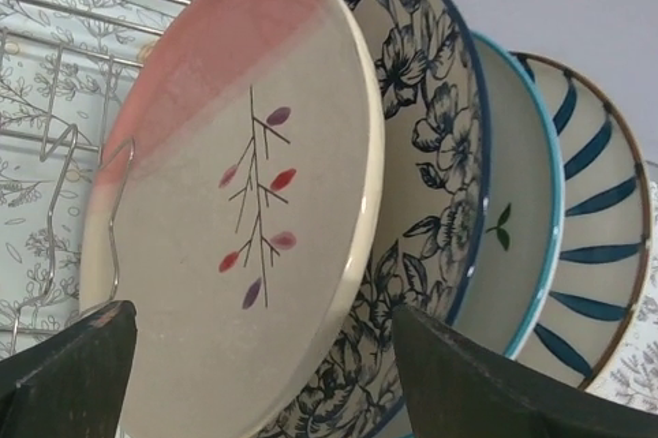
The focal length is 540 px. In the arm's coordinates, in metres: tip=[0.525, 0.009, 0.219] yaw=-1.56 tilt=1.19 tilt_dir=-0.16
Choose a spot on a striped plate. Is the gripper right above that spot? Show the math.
Striped plate: at (601, 273)
Spot straight below the gripper: (199, 339)
Gap right in the image ≈ 0.147 m
Gap up in the image ≈ 0.027 m
Image right, in the arm's axes = (cos(yaw), sin(yaw)) = (cos(-1.56), sin(-1.56)) = (0.011, -1.000)
Image up, in the arm's axes = (-sin(yaw), cos(yaw)) = (1.000, 0.011)
Move = gap right * image right + gap up * image up = 0.147 * (0.011, -1.000) + 0.027 * (1.000, 0.011) = (0.029, -0.147) m
New position = tip + move = (0.525, 0.009) + (0.029, -0.147) = (0.554, -0.138) m
Length of the move = sqrt(0.029^2 + (-0.147)^2) = 0.150 m
Lined up (within 0.02 m)? 0.150 >= 0.02, so no
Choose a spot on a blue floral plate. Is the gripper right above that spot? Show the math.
Blue floral plate: at (429, 68)
Spot straight below the gripper: (199, 339)
Gap right in the image ≈ 0.054 m
Gap up in the image ≈ 0.085 m
Image right, in the arm's axes = (cos(yaw), sin(yaw)) = (cos(-1.56), sin(-1.56)) = (0.011, -1.000)
Image up, in the arm's axes = (-sin(yaw), cos(yaw)) = (1.000, 0.011)
Move = gap right * image right + gap up * image up = 0.054 * (0.011, -1.000) + 0.085 * (1.000, 0.011) = (0.086, -0.053) m
New position = tip + move = (0.525, 0.009) + (0.086, -0.053) = (0.611, -0.044) m
Length of the move = sqrt(0.086^2 + (-0.053)^2) = 0.101 m
Lined up (within 0.02 m)? 0.101 >= 0.02, so no
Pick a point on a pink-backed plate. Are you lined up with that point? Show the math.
Pink-backed plate: at (249, 197)
Spot straight below the gripper: (199, 339)
Gap right in the image ≈ 0.012 m
Gap up in the image ≈ 0.053 m
Image right, in the arm's axes = (cos(yaw), sin(yaw)) = (cos(-1.56), sin(-1.56)) = (0.011, -1.000)
Image up, in the arm's axes = (-sin(yaw), cos(yaw)) = (1.000, 0.011)
Move = gap right * image right + gap up * image up = 0.012 * (0.011, -1.000) + 0.053 * (1.000, 0.011) = (0.053, -0.011) m
New position = tip + move = (0.525, 0.009) + (0.053, -0.011) = (0.578, -0.002) m
Length of the move = sqrt(0.053^2 + (-0.011)^2) = 0.054 m
Lined up (within 0.02 m)? 0.054 >= 0.02, so no
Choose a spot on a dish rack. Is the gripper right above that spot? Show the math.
Dish rack: at (12, 51)
Spot straight below the gripper: (199, 339)
Gap right in the image ≈ -0.094 m
Gap up in the image ≈ 0.186 m
Image right, in the arm's axes = (cos(yaw), sin(yaw)) = (cos(-1.56), sin(-1.56)) = (0.011, -1.000)
Image up, in the arm's axes = (-sin(yaw), cos(yaw)) = (1.000, 0.011)
Move = gap right * image right + gap up * image up = -0.094 * (0.011, -1.000) + 0.186 * (1.000, 0.011) = (0.185, 0.096) m
New position = tip + move = (0.525, 0.009) + (0.185, 0.096) = (0.710, 0.105) m
Length of the move = sqrt(0.185^2 + 0.096^2) = 0.208 m
Lined up (within 0.02 m)? 0.208 >= 0.02, so no
